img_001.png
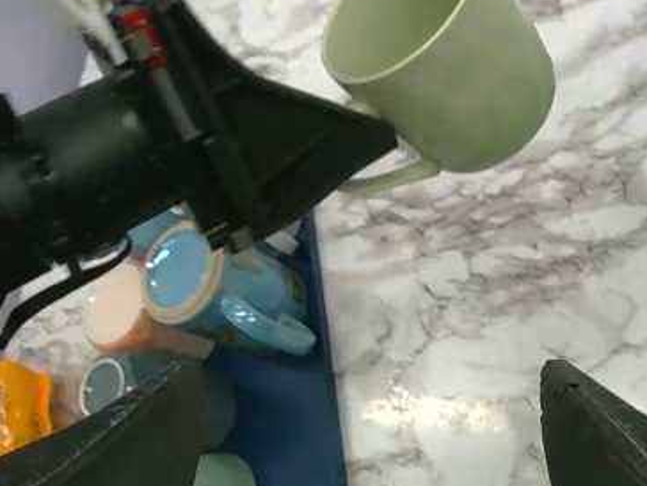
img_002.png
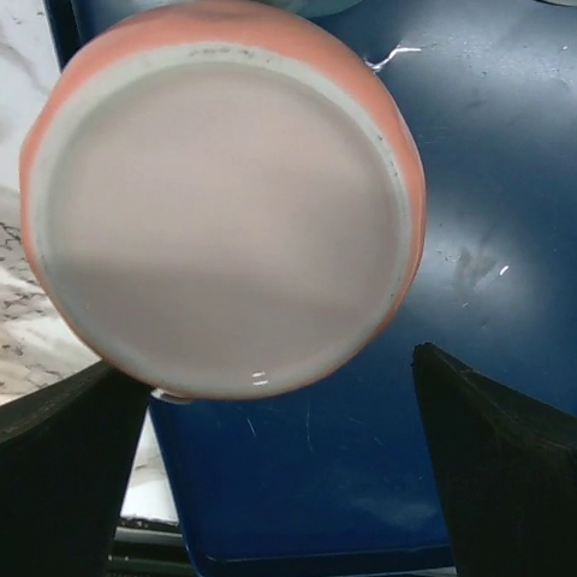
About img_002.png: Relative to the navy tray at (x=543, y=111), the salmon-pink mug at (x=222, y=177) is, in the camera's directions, 4.0 inches left, 1.8 inches down and 3.4 inches back.
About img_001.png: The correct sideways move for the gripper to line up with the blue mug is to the left.
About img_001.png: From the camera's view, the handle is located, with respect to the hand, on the left.
